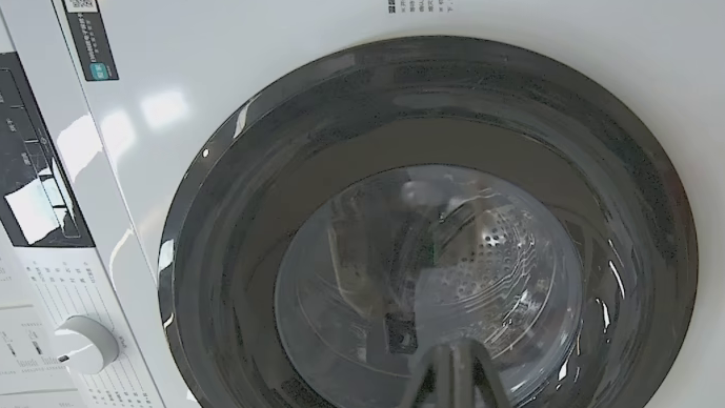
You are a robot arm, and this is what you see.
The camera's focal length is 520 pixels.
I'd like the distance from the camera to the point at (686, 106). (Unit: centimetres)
It's about 42.6cm away.
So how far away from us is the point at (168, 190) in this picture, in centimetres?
I'd say 48.6cm.
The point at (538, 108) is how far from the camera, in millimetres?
Its depth is about 414mm.
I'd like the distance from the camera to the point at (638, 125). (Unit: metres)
The point at (638, 125) sits about 0.412m away.
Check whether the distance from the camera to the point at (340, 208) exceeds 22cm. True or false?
true
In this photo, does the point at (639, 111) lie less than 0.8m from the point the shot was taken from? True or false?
true
